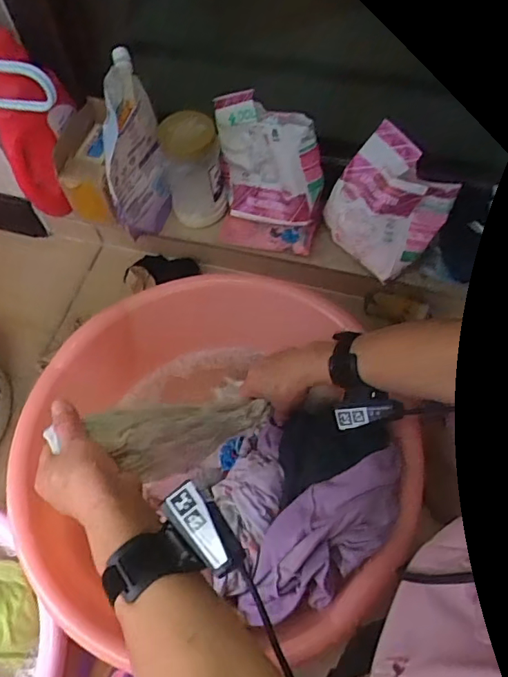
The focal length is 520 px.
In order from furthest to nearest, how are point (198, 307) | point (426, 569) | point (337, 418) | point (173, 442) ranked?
point (198, 307) > point (337, 418) > point (173, 442) > point (426, 569)

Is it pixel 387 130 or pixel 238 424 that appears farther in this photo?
pixel 387 130

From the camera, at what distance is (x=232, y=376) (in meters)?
0.827

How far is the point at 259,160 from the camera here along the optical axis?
865 mm

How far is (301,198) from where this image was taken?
834mm

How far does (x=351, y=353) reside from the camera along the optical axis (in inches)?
21.67

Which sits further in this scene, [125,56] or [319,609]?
[125,56]

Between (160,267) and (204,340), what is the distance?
0.245 m

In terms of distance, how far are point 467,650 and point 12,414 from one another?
2.592ft

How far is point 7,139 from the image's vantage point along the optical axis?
0.828 m

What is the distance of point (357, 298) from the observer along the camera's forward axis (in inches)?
37.22

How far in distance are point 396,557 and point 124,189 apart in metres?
0.674

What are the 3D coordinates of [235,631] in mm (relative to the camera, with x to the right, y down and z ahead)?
(-12, 192, 342)

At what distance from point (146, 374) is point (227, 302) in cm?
17.2

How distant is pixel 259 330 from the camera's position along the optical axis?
814 millimetres

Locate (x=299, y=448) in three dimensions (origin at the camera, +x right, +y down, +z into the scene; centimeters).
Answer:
(5.6, 13.7, 64.7)

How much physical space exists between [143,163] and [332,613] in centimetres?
72.1

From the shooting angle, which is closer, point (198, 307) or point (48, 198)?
point (198, 307)

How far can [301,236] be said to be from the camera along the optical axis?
0.894 meters

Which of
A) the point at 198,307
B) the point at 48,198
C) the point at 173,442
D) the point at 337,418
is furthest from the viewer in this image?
the point at 48,198

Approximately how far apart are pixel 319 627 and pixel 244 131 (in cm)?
70.7

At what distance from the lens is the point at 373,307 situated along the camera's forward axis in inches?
35.15

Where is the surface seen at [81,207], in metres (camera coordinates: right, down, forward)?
(-0.317, -0.240, 0.956)
